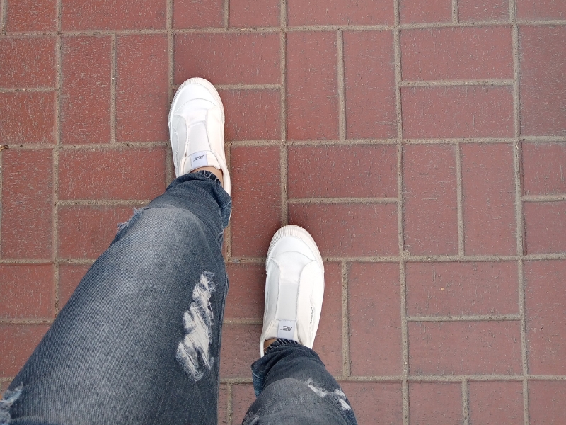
Estimate how far from the lens the white sneaker at pixel (292, 287) is.
111.2 centimetres.
Kindly provide the distance between the left white sneaker at pixel (198, 129) and the rectangular paver tile at pixel (460, 288).
57.5 centimetres.
Depth to the rectangular paver tile at pixel (460, 288), please.
110.1 centimetres.
What's the z-distance of the point at (455, 364) from the camera?
109.5 centimetres.
How far does the point at (226, 154) lie from the point of view of this shot?
112.0 centimetres.
Estimate the camera's range to the left white sneaker at pixel (198, 129).
109.3 centimetres.
depth from camera for the point at (64, 57)
112.1 centimetres.
depth of the point at (510, 360)
109.5 centimetres.
